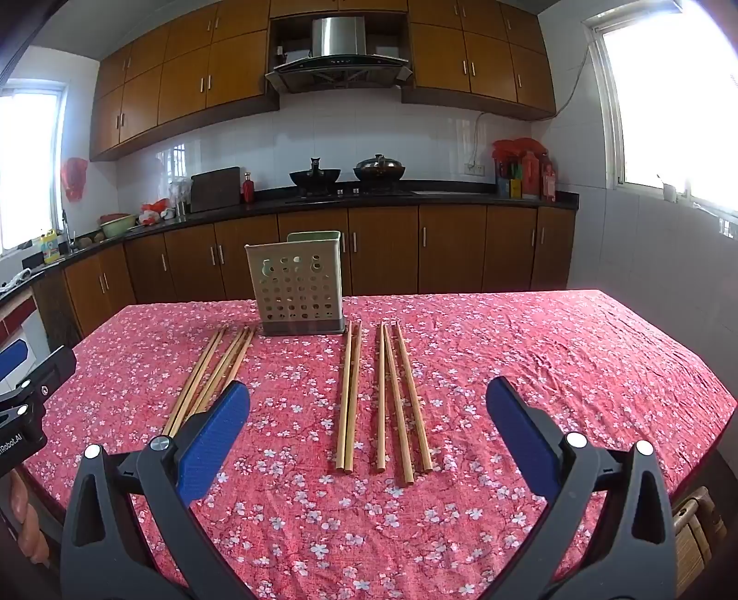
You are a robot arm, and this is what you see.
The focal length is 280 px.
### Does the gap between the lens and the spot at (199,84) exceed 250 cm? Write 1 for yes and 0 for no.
0

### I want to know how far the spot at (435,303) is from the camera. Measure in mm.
I'd estimate 516 mm.

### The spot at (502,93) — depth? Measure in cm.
The spot at (502,93) sits about 138.0 cm away.

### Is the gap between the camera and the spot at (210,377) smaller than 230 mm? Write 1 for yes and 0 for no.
0

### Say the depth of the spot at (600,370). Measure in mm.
Close to 285 mm.

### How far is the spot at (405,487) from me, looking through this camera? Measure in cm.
Its depth is about 18.9 cm.

